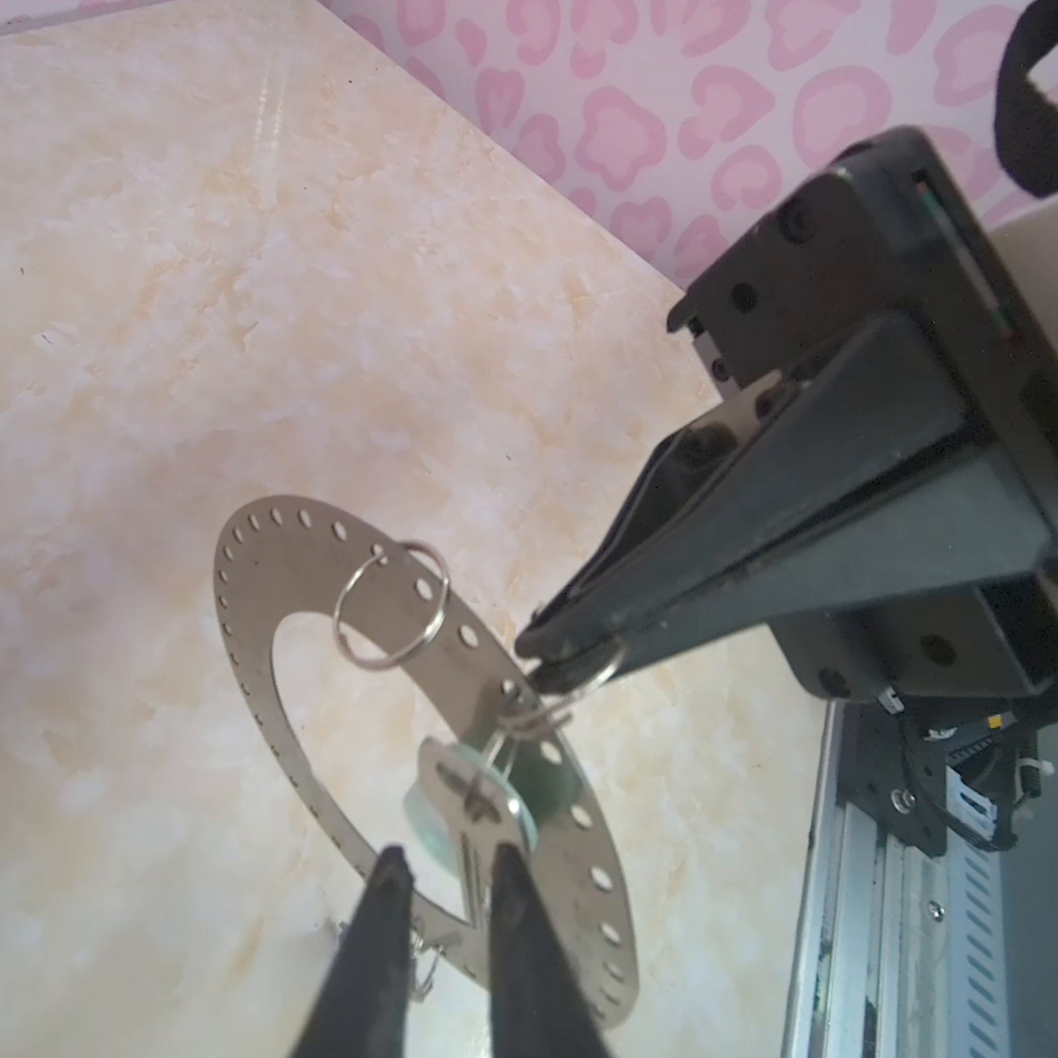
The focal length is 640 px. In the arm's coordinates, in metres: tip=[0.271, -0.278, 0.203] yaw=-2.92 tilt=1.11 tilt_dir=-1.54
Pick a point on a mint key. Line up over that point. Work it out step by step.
Mint key: pixel (426, 834)
Spot straight below the gripper: (267, 947)
Error right in the picture ~ 0.009 m
Error up in the picture ~ 0.011 m
Picture right, in the arm's axes = (cos(yaw), sin(yaw)) = (cos(-2.92), sin(-2.92)) = (-0.976, -0.220)
Picture up, in the arm's axes = (-sin(yaw), cos(yaw)) = (0.220, -0.976)
Move = error right * picture right + error up * picture up = 0.009 * (-0.976, -0.220) + 0.011 * (0.220, -0.976) = (-0.006, -0.013) m
Target = tip + move = (0.271, -0.278) + (-0.006, -0.013) = (0.265, -0.291) m
Distance to move = sqrt((-0.006)**2 + (-0.013)**2) = 0.014 m
Lined up already (within 0.02 m)? 0.014 < 0.02, so yes
